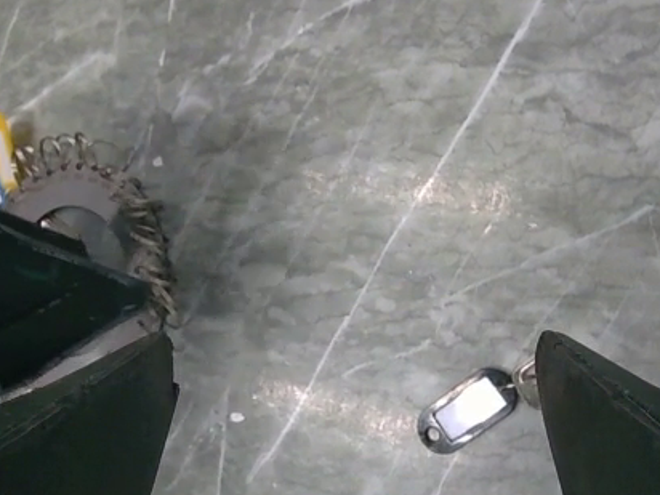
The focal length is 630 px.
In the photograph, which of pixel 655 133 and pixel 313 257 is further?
pixel 313 257

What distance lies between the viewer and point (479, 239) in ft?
0.880

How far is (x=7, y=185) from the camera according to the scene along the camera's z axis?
38.8 centimetres

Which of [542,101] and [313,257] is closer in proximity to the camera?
[542,101]

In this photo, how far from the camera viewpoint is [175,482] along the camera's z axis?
1.091 ft

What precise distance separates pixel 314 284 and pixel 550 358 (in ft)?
0.574

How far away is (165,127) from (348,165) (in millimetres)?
112

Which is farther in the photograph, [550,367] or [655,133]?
[655,133]

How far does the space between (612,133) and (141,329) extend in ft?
0.815

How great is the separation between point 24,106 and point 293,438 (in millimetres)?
263

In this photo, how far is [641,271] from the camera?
0.238 metres

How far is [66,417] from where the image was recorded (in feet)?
0.331

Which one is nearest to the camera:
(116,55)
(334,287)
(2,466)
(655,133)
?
(2,466)

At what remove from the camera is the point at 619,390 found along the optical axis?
10.1cm

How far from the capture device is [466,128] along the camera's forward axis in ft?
0.897

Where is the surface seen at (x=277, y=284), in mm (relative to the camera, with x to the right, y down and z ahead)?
(-25, 18, 312)

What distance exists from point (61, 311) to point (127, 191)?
0.103 m

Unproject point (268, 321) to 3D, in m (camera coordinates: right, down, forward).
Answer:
(-0.030, 0.036, 0.313)

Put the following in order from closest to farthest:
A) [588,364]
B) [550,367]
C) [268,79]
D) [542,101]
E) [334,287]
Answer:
[588,364] → [550,367] → [542,101] → [334,287] → [268,79]

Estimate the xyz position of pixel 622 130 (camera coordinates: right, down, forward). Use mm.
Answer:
(117, -47, 245)

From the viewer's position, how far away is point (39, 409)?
0.100m

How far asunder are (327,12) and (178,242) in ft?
0.459

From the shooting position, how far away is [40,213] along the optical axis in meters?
0.380
